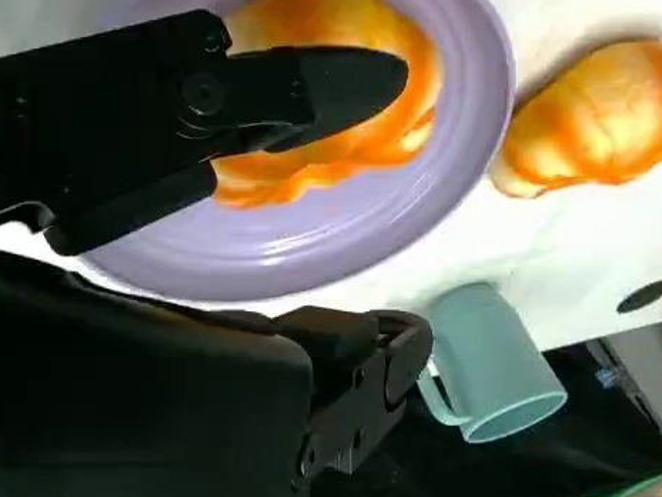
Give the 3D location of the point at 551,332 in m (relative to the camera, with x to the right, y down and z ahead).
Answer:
(0.217, 0.082, 0.556)

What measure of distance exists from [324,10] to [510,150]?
0.446 ft

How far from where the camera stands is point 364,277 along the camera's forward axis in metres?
0.361

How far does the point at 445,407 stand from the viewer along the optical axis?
0.383 m

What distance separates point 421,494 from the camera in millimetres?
790

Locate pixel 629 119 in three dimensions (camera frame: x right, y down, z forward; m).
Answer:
(0.136, -0.059, 0.252)

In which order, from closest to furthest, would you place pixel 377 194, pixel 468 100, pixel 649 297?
1. pixel 468 100
2. pixel 377 194
3. pixel 649 297

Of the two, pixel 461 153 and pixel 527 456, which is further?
pixel 527 456

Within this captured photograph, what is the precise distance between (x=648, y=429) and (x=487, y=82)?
3.329 ft

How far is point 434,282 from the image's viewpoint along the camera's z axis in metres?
0.398

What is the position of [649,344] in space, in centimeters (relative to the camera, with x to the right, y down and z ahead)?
(112.9, 34.1, 199.5)

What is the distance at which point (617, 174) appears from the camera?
28.3 centimetres

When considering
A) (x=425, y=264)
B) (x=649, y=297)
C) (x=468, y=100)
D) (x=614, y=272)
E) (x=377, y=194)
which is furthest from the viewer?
(x=649, y=297)

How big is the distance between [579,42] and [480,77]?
0.066 meters

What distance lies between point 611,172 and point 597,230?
148 millimetres

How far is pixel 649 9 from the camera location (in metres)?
0.253

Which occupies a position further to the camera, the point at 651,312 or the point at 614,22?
the point at 651,312

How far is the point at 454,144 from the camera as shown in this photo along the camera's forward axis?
0.263 metres

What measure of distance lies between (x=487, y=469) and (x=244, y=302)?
0.694 metres

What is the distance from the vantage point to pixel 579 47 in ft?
0.852

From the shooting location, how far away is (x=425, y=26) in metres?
0.208

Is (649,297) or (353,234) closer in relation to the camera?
(353,234)
